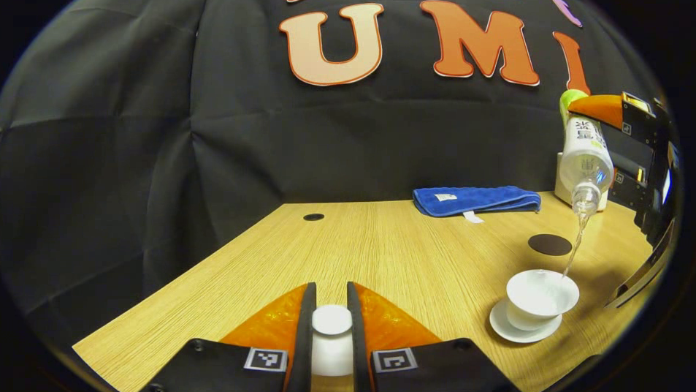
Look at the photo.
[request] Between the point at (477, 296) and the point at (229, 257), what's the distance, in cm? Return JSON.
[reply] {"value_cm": 40.6}
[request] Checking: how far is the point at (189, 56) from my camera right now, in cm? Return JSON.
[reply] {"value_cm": 47.1}
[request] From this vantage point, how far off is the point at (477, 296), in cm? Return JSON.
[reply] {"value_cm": 24.1}
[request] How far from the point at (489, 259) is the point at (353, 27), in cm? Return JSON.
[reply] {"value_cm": 69.5}
